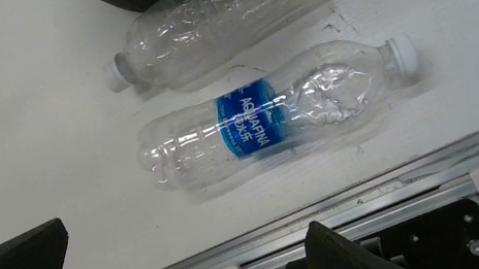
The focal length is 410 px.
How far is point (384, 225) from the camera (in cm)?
32.9
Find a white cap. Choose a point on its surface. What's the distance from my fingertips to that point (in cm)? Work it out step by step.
Where the fingertips would meet: at (184, 229), depth: about 14.9 cm
White cap: at (404, 49), depth: about 28.2 cm
Ahead = object depth - fingertip depth = 28.2 - 14.9 = 13.3 cm
Right of the fingertips: about 14.9 cm
Down from the fingertips: about -11.1 cm
Total distance = sqrt(ahead^2 + right^2 + down^2) = sqrt(13.3^2 + 14.9^2 + (-11.1)^2) = 22.8 cm
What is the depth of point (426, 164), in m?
0.317
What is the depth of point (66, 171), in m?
0.464
